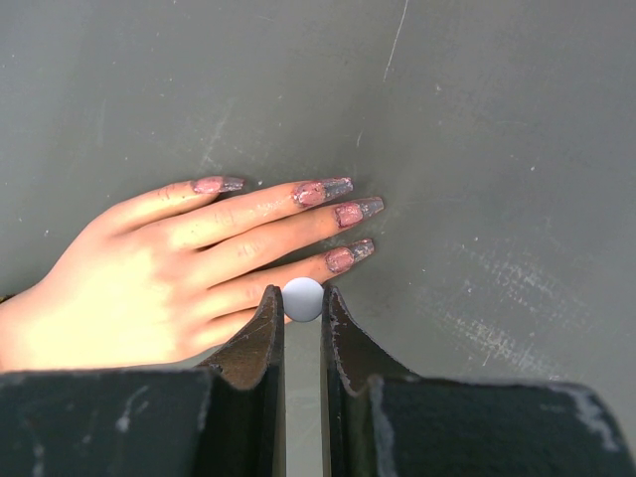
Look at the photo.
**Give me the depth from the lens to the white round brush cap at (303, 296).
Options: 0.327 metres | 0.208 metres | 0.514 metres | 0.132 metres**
0.132 metres

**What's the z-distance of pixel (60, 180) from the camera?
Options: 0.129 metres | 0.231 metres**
0.231 metres

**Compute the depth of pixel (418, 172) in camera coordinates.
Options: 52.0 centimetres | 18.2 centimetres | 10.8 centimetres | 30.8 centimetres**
18.2 centimetres

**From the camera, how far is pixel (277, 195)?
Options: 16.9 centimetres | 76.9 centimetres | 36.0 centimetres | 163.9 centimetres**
16.9 centimetres

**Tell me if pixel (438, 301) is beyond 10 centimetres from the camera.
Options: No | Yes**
Yes

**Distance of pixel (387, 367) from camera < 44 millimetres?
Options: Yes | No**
No

